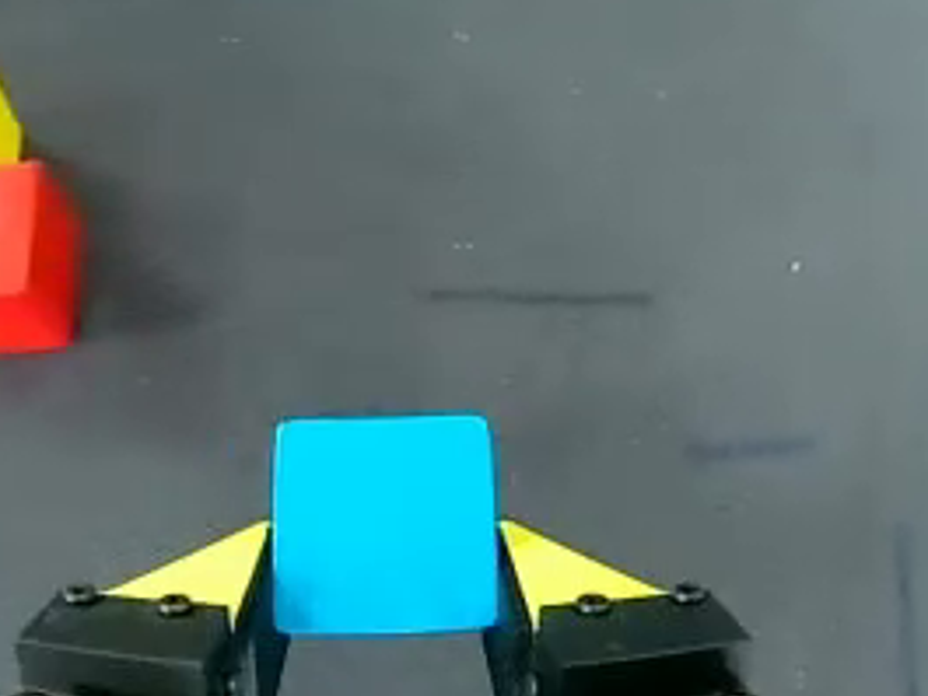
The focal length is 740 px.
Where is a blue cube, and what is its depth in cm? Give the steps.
Location: (383, 501)
Opposite edges: (274, 526), (495, 526)
Apparent size = 495 - 274 = 221 px
Physical size ~ 3.0 cm
Depth = focal length * physical size / apparent size = 740 * 3.0 / 221 = 10.0 cm
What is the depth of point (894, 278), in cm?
17.7
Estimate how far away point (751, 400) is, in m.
0.157
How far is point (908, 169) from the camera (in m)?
0.196
